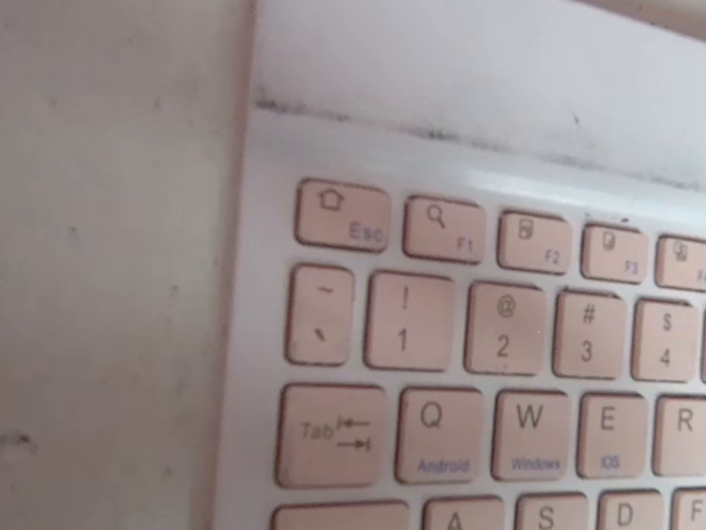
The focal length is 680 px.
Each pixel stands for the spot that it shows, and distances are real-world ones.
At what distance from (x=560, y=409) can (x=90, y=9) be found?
8.8 cm

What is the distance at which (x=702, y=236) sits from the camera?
0.401 ft

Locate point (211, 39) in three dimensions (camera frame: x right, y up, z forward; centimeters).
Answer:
(-1.9, 3.0, 10.7)

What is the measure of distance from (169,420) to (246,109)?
1.68 inches

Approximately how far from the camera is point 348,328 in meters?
0.11

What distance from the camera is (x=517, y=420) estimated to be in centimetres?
11.1

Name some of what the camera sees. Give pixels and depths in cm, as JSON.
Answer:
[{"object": "pink keys", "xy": [693, 443], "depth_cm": 11.9}]

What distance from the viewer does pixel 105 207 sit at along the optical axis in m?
0.10

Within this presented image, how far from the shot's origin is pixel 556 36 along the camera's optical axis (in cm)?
11.8

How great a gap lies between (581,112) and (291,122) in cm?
5.1

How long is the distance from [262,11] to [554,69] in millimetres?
49

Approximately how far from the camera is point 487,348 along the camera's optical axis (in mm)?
110

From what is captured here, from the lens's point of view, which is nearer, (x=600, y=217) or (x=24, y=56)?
(x=24, y=56)

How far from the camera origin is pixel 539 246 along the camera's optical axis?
4.48 inches

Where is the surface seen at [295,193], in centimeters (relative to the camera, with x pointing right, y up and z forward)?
(-0.7, 1.0, 10.6)

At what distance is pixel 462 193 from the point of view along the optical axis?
0.11 m
